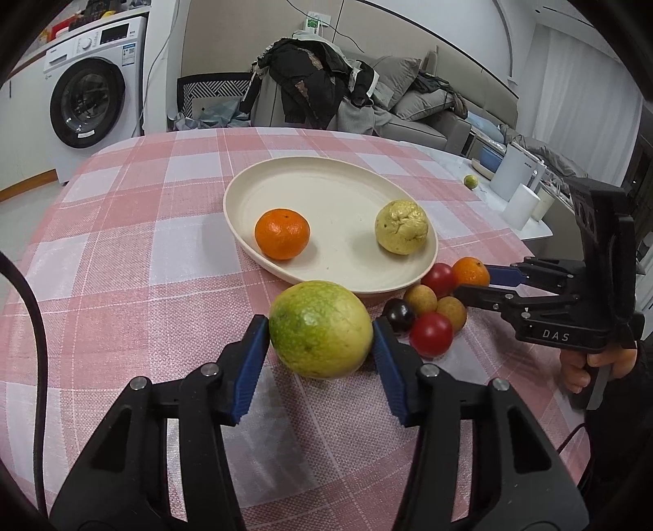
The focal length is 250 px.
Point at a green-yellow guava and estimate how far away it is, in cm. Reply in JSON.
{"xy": [320, 328], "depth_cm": 9.8}
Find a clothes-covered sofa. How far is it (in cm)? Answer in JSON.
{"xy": [318, 93], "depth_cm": 87.4}
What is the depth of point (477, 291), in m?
0.172
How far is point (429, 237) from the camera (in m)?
0.222
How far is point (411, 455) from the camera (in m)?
0.103
